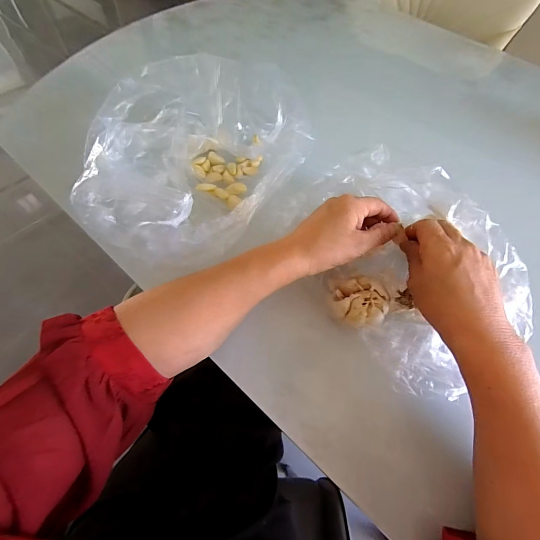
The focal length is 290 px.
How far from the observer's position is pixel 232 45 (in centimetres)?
56.2

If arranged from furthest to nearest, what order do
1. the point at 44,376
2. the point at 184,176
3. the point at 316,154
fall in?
the point at 316,154, the point at 184,176, the point at 44,376

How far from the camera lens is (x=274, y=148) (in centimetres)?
31.4

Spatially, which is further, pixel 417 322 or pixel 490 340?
pixel 417 322

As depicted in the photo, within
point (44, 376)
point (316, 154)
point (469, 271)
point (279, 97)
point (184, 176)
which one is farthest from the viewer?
point (316, 154)

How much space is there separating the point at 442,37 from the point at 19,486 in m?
0.921

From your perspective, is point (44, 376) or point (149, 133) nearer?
point (44, 376)

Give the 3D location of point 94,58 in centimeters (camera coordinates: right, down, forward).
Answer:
(-31.5, -37.9, 52.4)

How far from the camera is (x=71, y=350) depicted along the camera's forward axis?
22.4 cm

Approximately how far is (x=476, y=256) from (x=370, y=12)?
2.335 ft

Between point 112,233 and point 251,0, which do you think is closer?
point 112,233

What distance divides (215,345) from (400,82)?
0.659 m

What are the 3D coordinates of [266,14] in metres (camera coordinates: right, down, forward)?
(-0.007, -0.554, 0.634)

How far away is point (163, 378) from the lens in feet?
0.861

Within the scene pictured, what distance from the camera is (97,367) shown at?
0.751 feet

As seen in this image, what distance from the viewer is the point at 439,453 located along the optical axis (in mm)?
252

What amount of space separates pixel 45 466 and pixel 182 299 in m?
0.137

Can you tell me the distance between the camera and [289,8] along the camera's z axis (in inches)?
26.01

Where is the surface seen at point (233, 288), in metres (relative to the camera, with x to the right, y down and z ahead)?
(-0.032, 0.016, 0.253)

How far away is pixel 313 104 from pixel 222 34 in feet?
0.734

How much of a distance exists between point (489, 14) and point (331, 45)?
14.22 inches

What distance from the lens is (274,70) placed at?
57.7cm

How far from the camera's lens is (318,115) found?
0.628m
